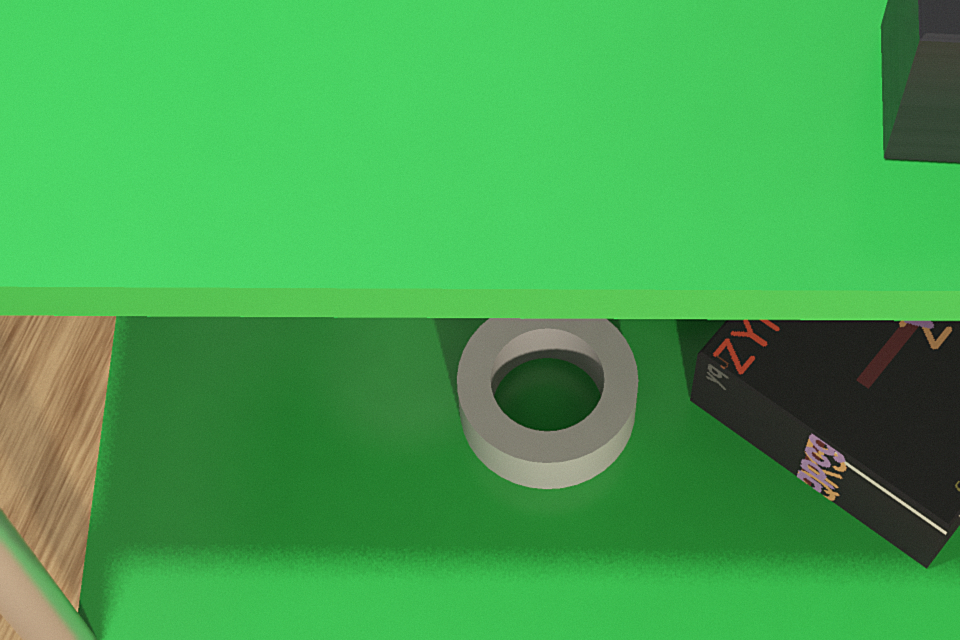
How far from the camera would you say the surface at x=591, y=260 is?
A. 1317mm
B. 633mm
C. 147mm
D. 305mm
D
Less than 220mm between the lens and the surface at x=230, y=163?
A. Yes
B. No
B
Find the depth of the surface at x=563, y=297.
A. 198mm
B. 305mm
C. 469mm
B
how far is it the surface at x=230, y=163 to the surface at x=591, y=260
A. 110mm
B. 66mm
B
